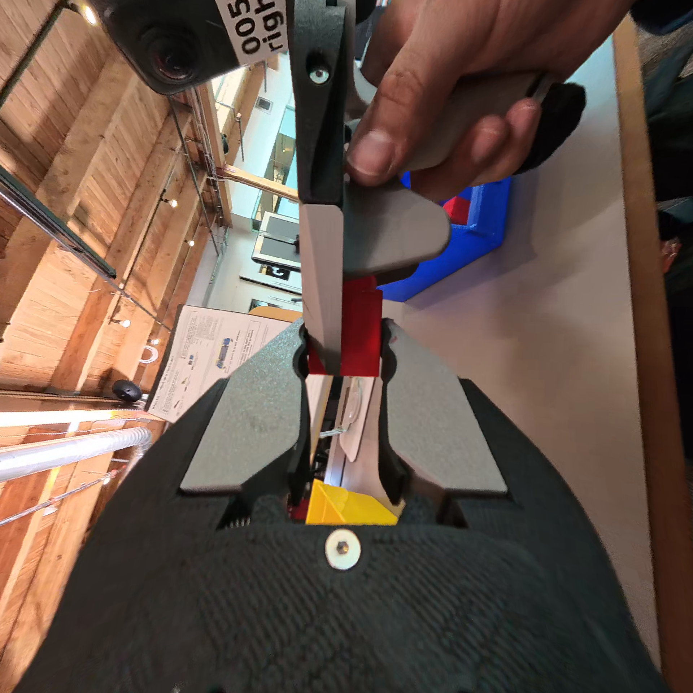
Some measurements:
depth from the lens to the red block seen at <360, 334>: 12.3 centimetres.
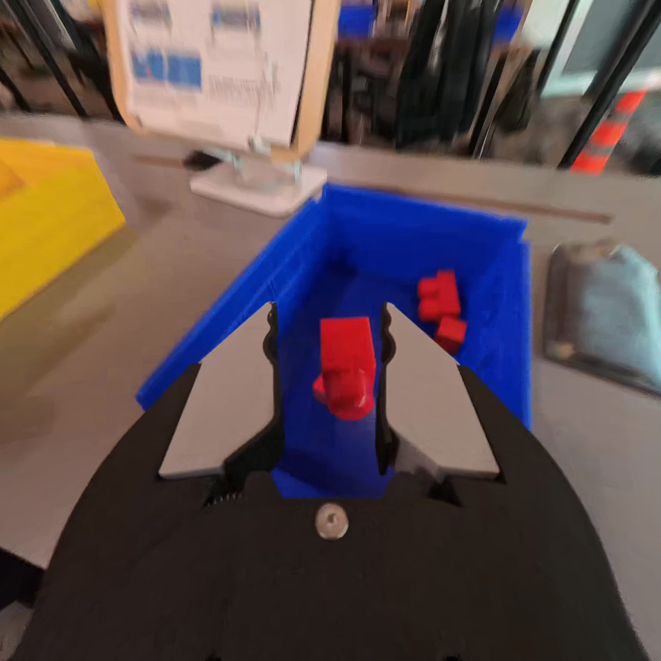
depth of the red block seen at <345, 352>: 18.8 centimetres.
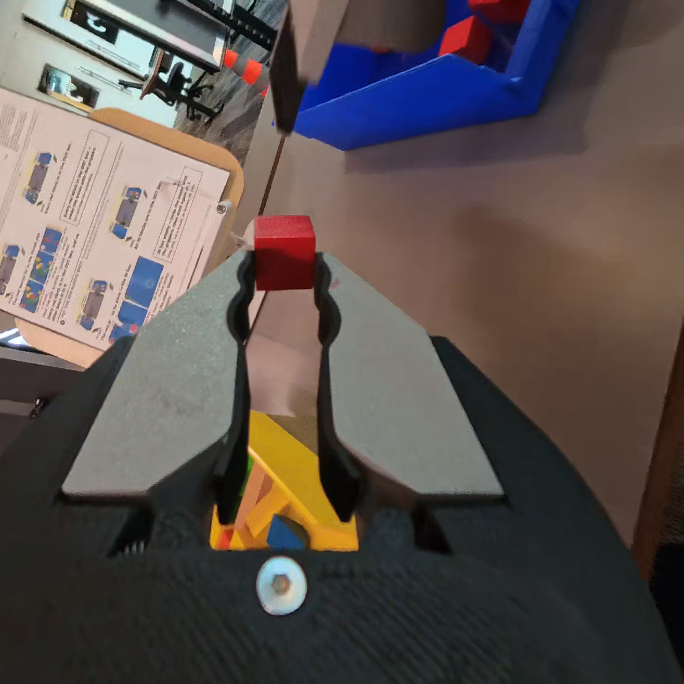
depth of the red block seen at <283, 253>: 13.5 centimetres.
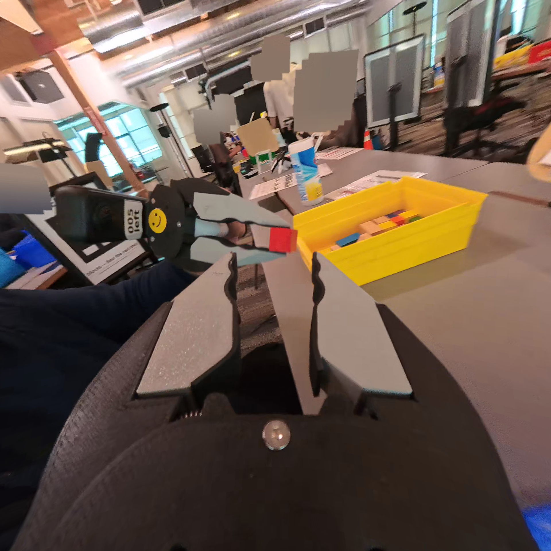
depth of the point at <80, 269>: 71.1 centimetres.
